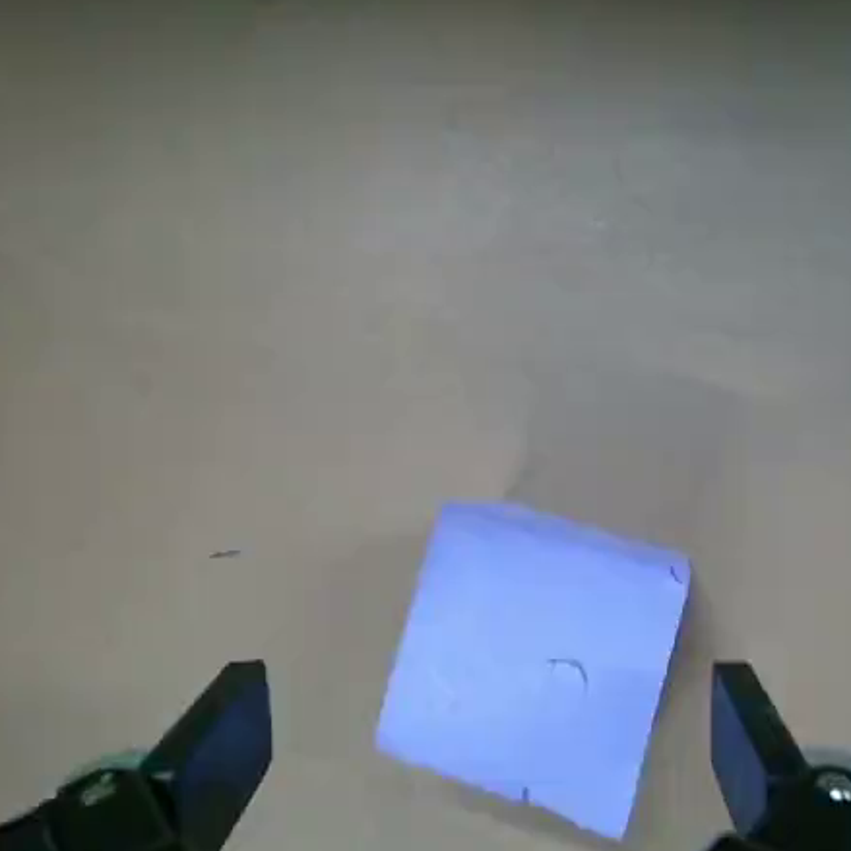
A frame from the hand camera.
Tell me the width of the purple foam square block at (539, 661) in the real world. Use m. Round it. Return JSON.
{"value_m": 0.06}

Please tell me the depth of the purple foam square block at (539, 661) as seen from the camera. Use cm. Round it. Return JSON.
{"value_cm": 17}

